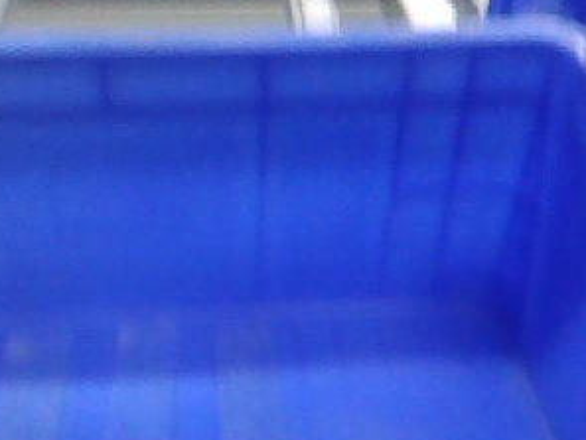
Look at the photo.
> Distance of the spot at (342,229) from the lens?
~46.8 cm
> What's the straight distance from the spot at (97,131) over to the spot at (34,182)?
~4.1 cm
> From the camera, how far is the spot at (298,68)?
~41.6 cm
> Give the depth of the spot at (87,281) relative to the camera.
~47.4 cm
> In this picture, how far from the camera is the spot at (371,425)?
~44.1 cm
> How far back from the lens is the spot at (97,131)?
~42.6 cm
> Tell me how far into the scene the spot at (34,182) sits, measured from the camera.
~43.9 cm
